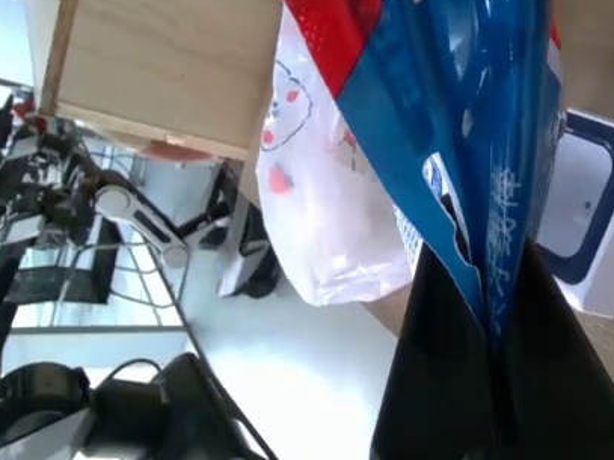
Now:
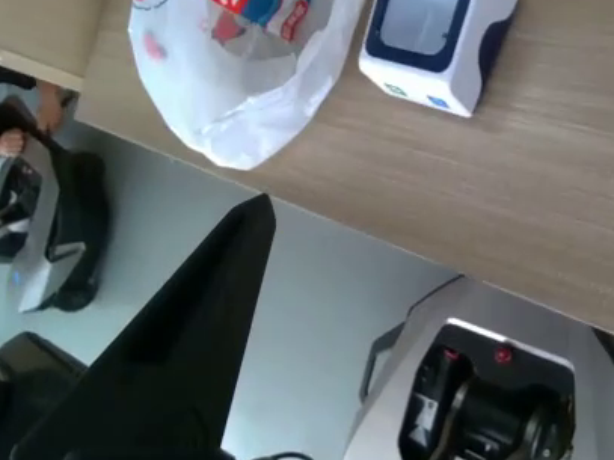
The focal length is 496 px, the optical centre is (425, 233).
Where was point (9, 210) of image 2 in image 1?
[217, 207]
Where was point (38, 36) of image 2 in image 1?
[211, 114]
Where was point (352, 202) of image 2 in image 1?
hidden
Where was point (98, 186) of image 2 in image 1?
hidden
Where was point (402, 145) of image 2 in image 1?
hidden
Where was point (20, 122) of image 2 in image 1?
hidden
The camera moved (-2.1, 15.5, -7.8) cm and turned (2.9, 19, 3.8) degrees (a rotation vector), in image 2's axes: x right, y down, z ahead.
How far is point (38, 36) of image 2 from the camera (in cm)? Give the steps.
Match in image 1: (211, 114)
Lens distortion: small
Corrected for the turn = (211, 114) rotated by (-2.9, -19, -3.8) degrees = (-32, 139)
Parallax in y = 139 - 36 = 103 px
Pixels from centre = 139 - 233 = -94 px
Depth = (focal length * move down - pixels from centre * move ahead) / parallax = (496 * 15.5 - (-94) * (-7.8)) / 103 = (7688 - 733.2) / 103 = 6954.8 / 103 = 67.5 cm
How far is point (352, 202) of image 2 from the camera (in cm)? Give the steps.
Match in image 1: hidden, so can't triangulate
Depth by eye: about 43.2 cm
